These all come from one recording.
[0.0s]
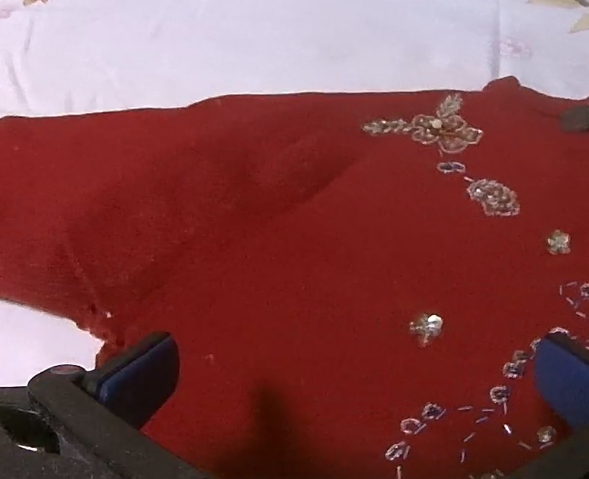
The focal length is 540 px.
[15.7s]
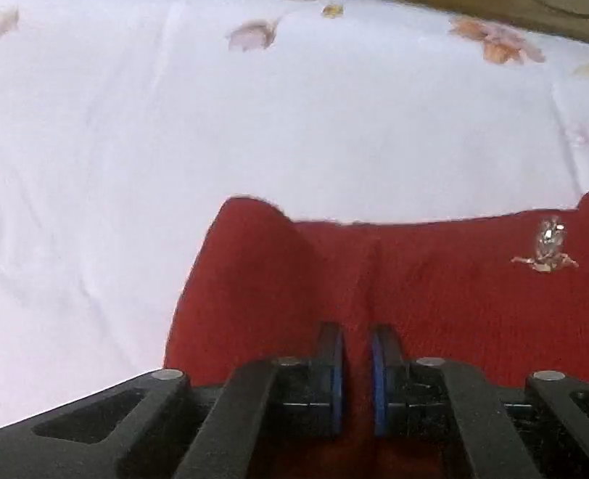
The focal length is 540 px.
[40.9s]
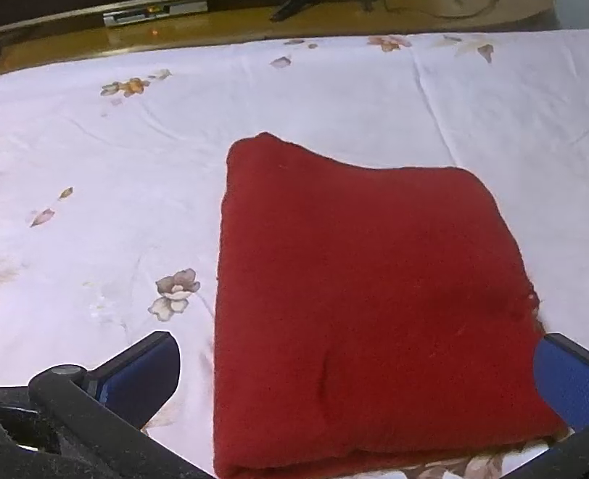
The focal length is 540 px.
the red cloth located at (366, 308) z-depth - 35.5cm
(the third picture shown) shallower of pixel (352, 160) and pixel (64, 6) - pixel (352, 160)
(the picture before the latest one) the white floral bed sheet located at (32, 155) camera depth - 22.2cm
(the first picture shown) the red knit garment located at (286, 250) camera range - 23.6cm
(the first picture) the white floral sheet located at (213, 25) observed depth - 37.2cm
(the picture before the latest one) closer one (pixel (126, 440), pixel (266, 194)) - pixel (126, 440)
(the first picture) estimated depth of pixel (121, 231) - 24.1cm
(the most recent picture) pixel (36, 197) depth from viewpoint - 56.4cm
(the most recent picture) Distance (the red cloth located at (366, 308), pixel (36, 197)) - 40.8cm
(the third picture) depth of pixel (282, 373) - 32.6cm
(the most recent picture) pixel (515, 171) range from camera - 52.9cm
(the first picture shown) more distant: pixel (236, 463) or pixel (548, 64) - pixel (548, 64)
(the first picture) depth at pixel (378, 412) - 19.4cm
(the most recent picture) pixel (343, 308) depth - 35.7cm
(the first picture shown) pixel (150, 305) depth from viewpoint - 22.2cm
